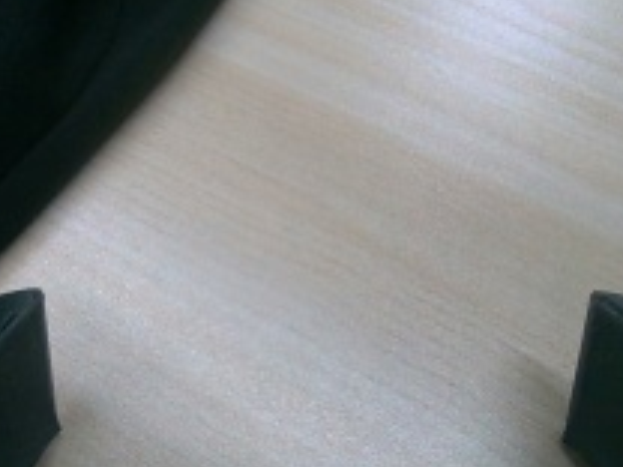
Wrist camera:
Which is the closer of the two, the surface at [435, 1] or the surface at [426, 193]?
the surface at [426, 193]
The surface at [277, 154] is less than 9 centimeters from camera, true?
nope
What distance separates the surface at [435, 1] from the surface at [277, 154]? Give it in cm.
~6.0 centimeters
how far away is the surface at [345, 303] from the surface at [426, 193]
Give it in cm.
~3.0 centimeters
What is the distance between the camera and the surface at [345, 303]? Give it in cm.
~12.0 centimeters
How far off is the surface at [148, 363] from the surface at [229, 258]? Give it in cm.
~2.5 centimeters
